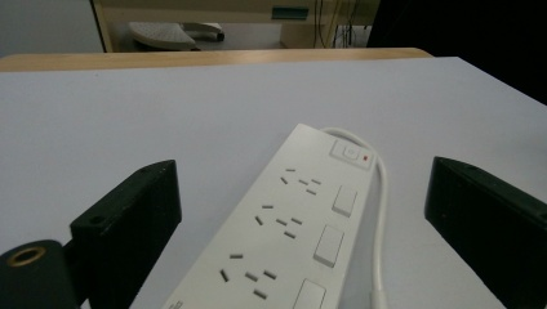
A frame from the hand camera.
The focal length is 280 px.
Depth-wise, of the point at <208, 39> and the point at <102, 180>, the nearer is the point at <102, 180>.
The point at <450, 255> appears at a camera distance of 22 cm.
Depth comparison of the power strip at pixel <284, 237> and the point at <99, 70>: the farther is the point at <99, 70>.
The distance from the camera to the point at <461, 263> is 22 cm.
